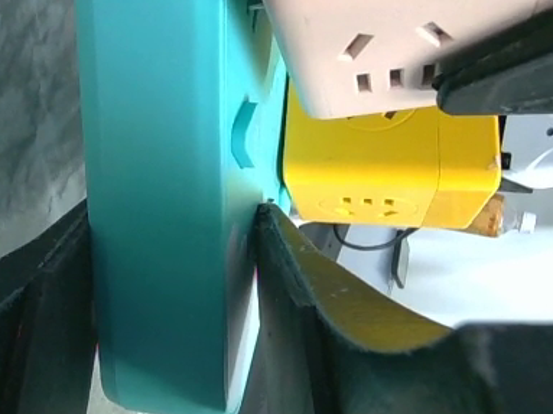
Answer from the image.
1. In a horizontally flipped print of this photo, which half, left or right, should you tell a friend to check for the yellow cube at pixel (387, 170)?
left
2. Which direction, right or left, would a camera pan that heads toward the teal socket at pixel (163, 127)?
left
3. Copying the photo's arrangement of the yellow cube at pixel (387, 170) and the teal socket at pixel (163, 127) onto a shelf, which side would the yellow cube at pixel (387, 170) occupy, right or left?
right
